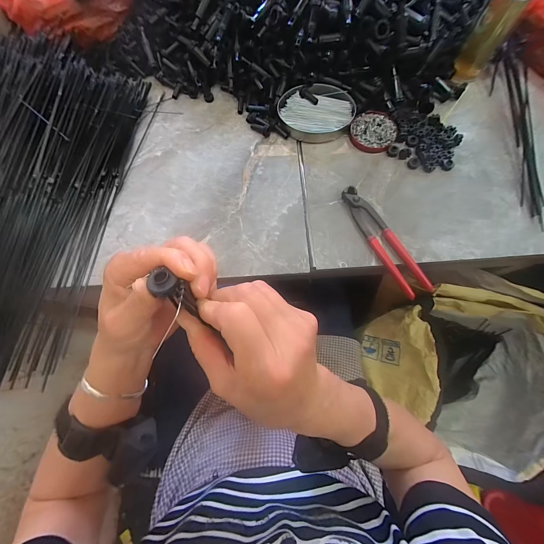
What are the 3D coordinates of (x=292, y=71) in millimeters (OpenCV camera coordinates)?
(37, -358, 458)

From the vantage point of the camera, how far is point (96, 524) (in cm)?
26.1

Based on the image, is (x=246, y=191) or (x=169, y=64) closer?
(x=246, y=191)

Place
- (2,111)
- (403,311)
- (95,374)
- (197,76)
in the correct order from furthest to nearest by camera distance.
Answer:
1. (403,311)
2. (197,76)
3. (2,111)
4. (95,374)

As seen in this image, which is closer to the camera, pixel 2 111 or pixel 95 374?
pixel 95 374

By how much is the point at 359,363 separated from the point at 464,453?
9.33 inches

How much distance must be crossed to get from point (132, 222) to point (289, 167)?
28.4 cm

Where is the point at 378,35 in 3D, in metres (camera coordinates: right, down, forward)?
(0.173, -0.385, 0.418)

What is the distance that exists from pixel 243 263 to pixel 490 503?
1.14m

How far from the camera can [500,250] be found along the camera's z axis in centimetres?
39.7

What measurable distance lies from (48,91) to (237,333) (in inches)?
21.12

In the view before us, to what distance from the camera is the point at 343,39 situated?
1.409ft

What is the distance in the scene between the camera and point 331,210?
0.43 metres

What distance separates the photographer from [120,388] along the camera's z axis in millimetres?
250

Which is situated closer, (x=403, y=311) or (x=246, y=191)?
(x=246, y=191)

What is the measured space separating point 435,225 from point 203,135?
43.2 cm

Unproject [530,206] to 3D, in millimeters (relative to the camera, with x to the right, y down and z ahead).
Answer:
(408, -103, 405)

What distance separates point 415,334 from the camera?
0.51 m

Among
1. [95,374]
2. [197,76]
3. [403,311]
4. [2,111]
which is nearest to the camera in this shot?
[95,374]

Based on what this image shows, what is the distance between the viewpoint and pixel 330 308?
2.514 ft

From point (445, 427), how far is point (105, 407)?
742 mm

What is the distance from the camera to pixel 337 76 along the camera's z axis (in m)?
0.47

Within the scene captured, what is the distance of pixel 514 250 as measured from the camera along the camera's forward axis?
39.2 cm
